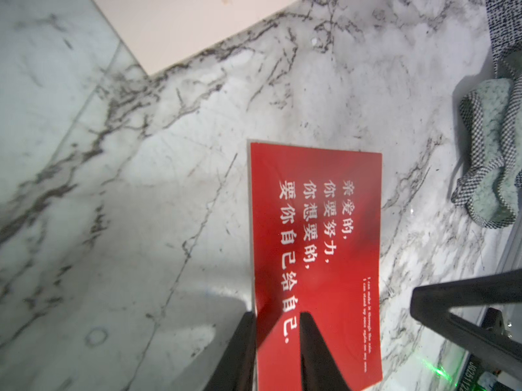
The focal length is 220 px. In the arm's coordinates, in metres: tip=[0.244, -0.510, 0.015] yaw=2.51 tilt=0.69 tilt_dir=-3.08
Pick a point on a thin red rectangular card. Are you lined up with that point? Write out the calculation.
Thin red rectangular card: pixel (314, 189)
Spot straight below the gripper: (273, 323)
Gap right in the picture ≈ 0.020 m
Gap up in the picture ≈ 0.054 m
Picture right, in the arm's axes = (cos(yaw), sin(yaw)) = (cos(2.51), sin(2.51)) = (-0.807, 0.590)
Picture up, in the arm's axes = (-sin(yaw), cos(yaw)) = (-0.590, -0.807)
Move = gap right * picture right + gap up * picture up = 0.020 * (-0.807, 0.590) + 0.054 * (-0.590, -0.807) = (-0.048, -0.032) m
New position = tip + move = (0.244, -0.510) + (-0.048, -0.032) = (0.196, -0.542) m
Length of the move = sqrt((-0.048)^2 + (-0.032)^2) = 0.058 m
Lined up (within 0.02 m)? 0.058 >= 0.02, so no
